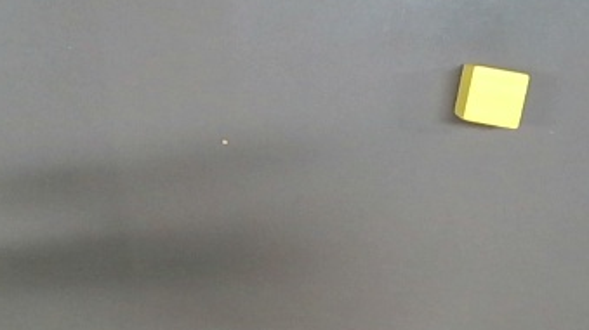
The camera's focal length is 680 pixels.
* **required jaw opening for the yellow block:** 6 centimeters
